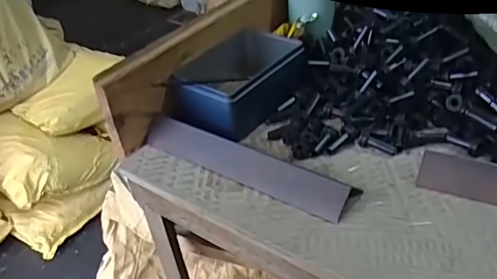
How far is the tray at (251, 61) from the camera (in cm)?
58.8
